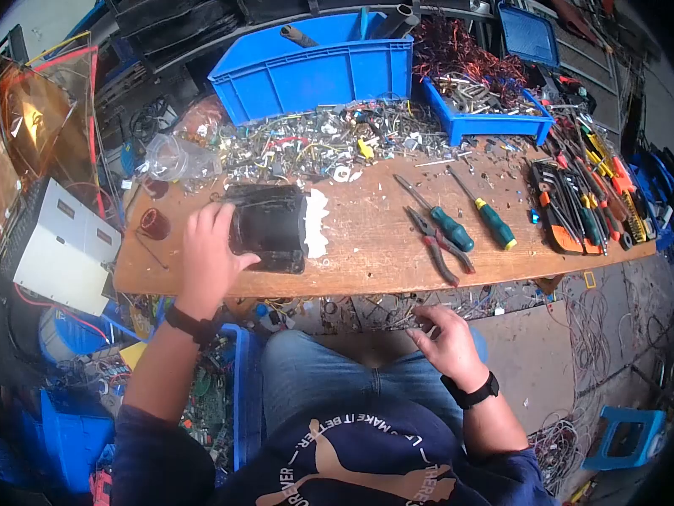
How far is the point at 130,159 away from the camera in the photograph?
1.22 meters

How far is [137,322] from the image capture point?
785 mm

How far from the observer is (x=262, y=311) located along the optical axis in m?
1.10

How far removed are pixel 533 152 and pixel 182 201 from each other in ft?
2.84

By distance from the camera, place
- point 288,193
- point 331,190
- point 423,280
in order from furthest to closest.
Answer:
point 331,190
point 423,280
point 288,193

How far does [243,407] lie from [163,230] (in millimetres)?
533

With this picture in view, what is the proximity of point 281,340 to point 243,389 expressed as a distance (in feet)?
0.74

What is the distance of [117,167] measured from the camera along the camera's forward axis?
123.4cm

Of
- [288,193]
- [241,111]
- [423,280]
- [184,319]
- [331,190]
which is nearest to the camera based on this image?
[184,319]

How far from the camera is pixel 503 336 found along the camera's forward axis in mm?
906

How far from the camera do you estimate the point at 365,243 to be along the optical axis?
431 millimetres

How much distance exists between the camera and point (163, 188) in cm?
55.6

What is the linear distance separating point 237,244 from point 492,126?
0.56m

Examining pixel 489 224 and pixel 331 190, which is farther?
pixel 331 190

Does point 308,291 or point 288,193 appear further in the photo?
point 308,291

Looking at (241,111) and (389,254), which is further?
(241,111)

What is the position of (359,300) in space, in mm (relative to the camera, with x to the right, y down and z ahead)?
(97, 205, 1103)

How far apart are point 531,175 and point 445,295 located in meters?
0.72

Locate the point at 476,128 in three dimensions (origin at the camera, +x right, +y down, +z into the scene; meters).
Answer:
(0.297, -0.259, 0.439)

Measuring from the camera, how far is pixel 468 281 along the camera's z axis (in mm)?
380

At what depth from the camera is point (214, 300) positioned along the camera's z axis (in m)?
0.30

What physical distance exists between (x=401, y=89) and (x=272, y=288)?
1.766ft

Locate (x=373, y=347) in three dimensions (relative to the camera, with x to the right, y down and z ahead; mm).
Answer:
(137, 345, 900)
